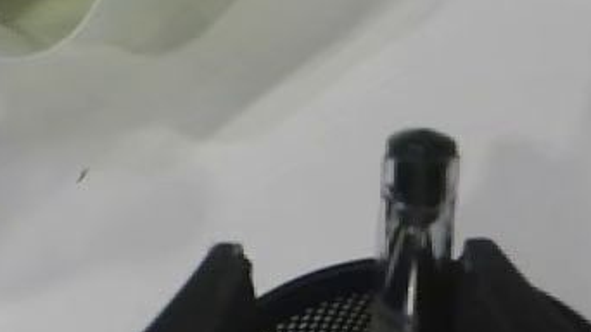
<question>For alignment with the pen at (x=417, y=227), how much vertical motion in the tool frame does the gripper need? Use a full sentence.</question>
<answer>Looking through the wrist camera, the vertical separation between the gripper's forward line and the pen at (x=417, y=227) is 1.4 cm up.</answer>
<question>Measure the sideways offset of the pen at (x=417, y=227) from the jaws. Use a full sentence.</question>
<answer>Seen from the wrist camera, the pen at (x=417, y=227) is offset from the fingertips by 0.8 cm to the right.</answer>
